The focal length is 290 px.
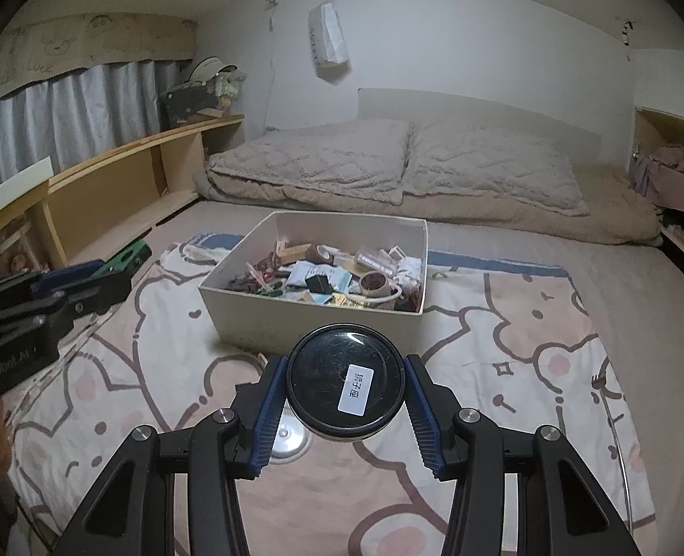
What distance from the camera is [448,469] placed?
0.059 metres

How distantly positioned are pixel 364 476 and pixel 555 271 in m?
0.617

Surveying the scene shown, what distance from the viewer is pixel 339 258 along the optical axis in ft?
1.644

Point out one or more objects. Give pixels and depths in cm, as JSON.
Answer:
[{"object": "round black lidded case", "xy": [346, 382], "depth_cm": 10.2}]

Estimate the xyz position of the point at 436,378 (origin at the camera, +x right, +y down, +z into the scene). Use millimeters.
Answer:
(126, 133, 350)

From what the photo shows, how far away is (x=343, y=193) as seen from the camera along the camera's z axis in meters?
0.867

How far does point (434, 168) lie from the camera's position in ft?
2.683

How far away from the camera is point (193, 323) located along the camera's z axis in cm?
45.6

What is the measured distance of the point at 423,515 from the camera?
0.650 feet

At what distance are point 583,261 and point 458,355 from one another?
583 millimetres

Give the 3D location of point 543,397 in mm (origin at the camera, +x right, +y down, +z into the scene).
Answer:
(274, 159, 293)

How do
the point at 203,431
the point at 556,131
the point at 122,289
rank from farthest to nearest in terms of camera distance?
the point at 556,131, the point at 122,289, the point at 203,431

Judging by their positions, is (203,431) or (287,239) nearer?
(203,431)

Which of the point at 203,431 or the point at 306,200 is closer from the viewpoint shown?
the point at 203,431

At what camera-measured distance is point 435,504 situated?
20.7 cm

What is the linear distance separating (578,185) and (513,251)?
50.4 centimetres

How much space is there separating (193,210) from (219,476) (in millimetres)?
1051

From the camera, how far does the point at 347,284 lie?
1.436 ft
